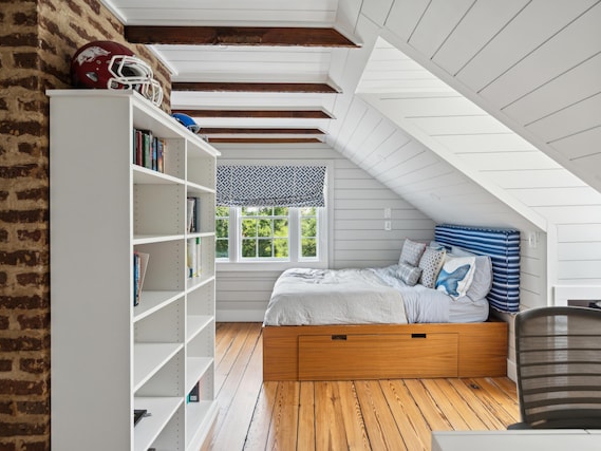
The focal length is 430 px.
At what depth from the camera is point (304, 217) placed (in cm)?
536

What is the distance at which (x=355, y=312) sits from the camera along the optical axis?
3.43 metres

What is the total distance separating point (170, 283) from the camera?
7.45ft

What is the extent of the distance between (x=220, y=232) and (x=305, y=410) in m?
2.95

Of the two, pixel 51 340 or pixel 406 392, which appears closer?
pixel 51 340

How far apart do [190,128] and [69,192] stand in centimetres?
110

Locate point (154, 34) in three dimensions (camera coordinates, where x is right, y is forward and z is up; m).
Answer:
(-0.75, 2.23, 0.99)

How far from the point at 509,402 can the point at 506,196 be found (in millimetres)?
1441

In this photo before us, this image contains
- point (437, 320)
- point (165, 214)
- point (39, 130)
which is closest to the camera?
point (39, 130)

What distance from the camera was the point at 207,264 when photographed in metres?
2.91

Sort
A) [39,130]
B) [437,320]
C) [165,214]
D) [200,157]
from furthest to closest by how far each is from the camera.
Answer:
[437,320] → [200,157] → [165,214] → [39,130]

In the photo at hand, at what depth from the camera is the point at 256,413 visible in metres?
2.86

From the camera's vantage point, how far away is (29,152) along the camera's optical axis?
5.13 feet

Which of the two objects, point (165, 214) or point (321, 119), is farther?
point (321, 119)

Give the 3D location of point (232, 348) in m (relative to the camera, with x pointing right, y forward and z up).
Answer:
(-0.67, 4.25, -1.22)

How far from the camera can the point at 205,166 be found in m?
2.86

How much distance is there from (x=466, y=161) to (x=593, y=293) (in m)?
1.23

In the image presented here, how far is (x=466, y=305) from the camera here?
11.4 ft

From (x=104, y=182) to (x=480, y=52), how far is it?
1478mm

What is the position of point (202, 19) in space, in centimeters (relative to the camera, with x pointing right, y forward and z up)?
(-49, 214, 103)

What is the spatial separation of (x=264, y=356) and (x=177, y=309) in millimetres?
1365

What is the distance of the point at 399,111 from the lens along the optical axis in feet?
9.09
